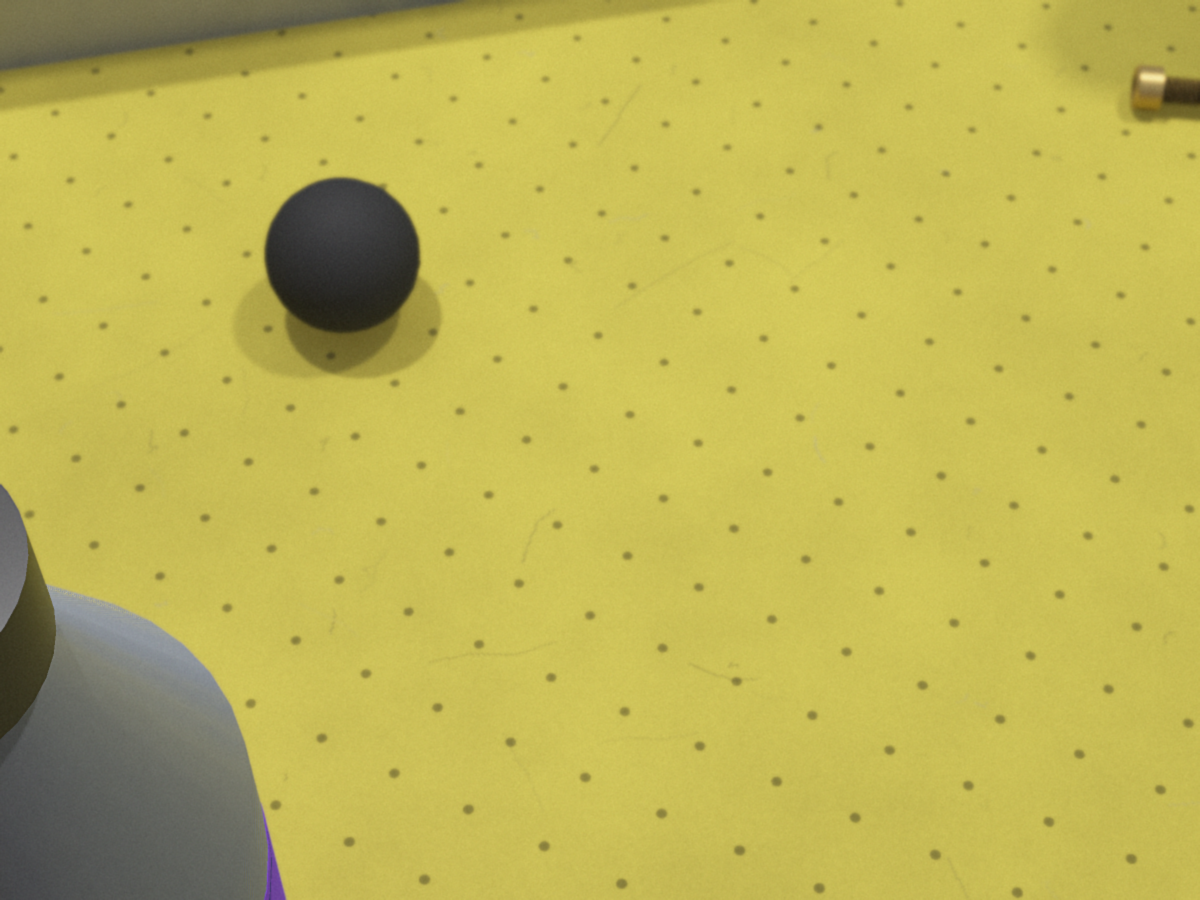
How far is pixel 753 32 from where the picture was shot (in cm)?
46.6

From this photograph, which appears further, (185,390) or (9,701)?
(185,390)

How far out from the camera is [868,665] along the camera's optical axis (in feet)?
1.224

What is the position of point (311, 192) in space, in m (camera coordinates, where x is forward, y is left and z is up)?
(0.400, 0.053, 0.047)

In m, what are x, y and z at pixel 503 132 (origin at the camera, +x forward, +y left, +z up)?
(0.448, 0.020, 0.065)

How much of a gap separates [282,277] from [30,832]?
201mm

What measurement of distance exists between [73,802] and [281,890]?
0.179 ft

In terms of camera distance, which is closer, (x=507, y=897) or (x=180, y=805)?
(x=180, y=805)

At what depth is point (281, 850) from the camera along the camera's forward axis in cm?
35.2

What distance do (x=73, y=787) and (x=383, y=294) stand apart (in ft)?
0.646

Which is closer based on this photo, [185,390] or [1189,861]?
[1189,861]

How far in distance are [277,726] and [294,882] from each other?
2.9 cm

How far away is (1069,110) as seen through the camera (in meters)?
0.453

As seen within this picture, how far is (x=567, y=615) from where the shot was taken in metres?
0.379

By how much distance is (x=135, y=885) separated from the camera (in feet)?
0.722

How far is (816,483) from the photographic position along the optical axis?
396mm

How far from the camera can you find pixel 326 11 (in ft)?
1.528
